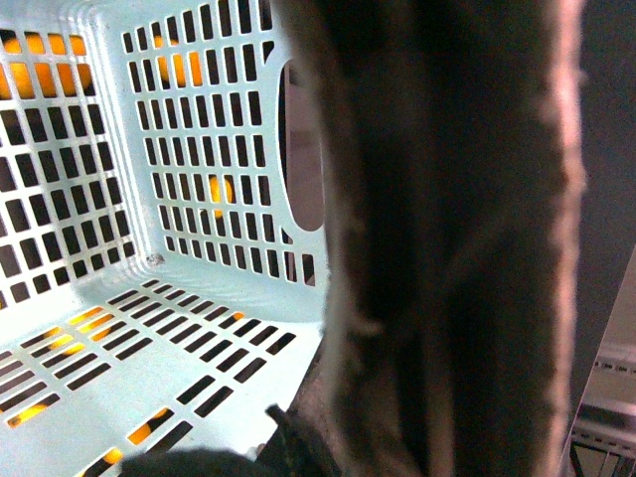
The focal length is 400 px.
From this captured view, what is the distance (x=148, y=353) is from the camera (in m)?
0.264

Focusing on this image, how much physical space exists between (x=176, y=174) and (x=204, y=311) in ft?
0.367

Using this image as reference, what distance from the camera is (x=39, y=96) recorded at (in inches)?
10.72

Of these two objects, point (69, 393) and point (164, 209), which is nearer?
point (69, 393)

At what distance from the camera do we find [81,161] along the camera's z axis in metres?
0.302

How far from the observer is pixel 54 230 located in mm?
291

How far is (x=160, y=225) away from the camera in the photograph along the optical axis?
348 millimetres

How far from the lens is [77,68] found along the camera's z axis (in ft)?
0.956

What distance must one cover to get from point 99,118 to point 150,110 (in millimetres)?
43

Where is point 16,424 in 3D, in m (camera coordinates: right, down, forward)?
(-0.166, 0.100, 0.217)

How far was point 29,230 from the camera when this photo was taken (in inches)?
11.02

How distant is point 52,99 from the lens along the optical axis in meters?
0.279

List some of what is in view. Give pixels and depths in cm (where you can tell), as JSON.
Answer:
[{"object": "brown handle", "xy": [446, 199]}, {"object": "basket floor", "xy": [158, 338], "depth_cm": 27.5}]

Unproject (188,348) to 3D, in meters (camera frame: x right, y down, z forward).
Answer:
(-0.086, 0.070, 0.264)

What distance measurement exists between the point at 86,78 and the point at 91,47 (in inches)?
0.91

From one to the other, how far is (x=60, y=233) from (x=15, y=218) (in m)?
0.029
